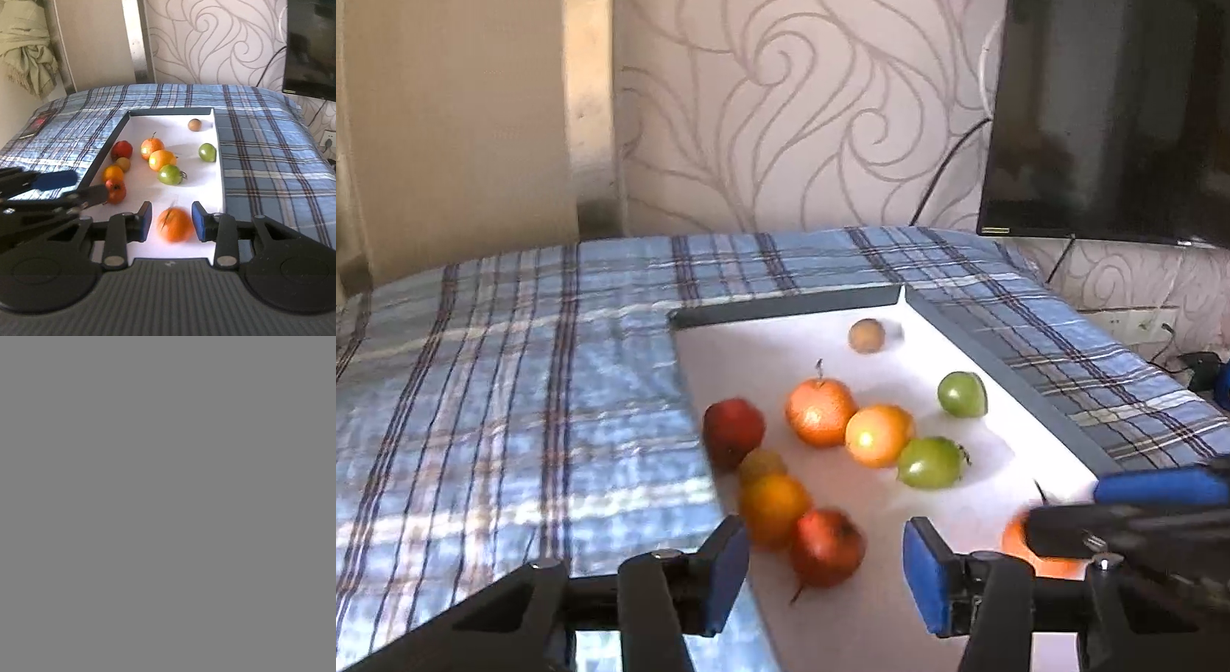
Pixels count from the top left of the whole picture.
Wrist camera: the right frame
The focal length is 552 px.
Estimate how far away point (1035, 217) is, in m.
0.705
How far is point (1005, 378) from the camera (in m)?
0.304
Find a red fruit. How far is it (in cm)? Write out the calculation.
Position in the image: (827, 547)
Endpoints: (822, 588), (831, 509)
Span in pixels = sqrt((831 - 822)^2 + (588 - 509)^2) = 80 px
True span ≈ 3.2 cm
Distance = focal length * true span / span in pixels = 552 * 3.2 / 80 = 22.1 cm
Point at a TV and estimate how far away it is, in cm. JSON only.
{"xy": [1153, 101], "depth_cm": 63.6}
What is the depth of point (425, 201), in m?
0.477
